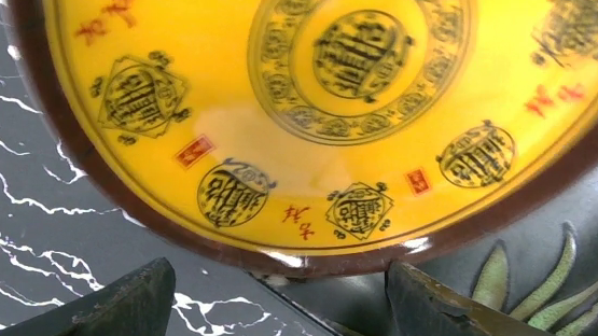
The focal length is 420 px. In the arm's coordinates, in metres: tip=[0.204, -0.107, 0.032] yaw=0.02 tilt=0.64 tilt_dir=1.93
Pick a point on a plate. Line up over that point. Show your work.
Plate: at (314, 114)
Where the gripper would land: (283, 271)
Offset right in the image ~ 0.007 m
Offset up in the image ~ 0.055 m
Image right, in the arm's axes = (cos(yaw), sin(yaw)) = (cos(0.02), sin(0.02)) = (1.000, 0.020)
Image up, in the arm's axes = (-sin(yaw), cos(yaw)) = (-0.020, 1.000)
Move = offset right * image right + offset up * image up = 0.007 * (1.000, 0.020) + 0.055 * (-0.020, 1.000) = (0.006, 0.055) m
Target = tip + move = (0.204, -0.107) + (0.006, 0.055) = (0.210, -0.052) m
Length of the move = sqrt(0.006**2 + 0.055**2) = 0.055 m
Lined up to begin with (within 0.02 m)? 0.055 >= 0.02, so no
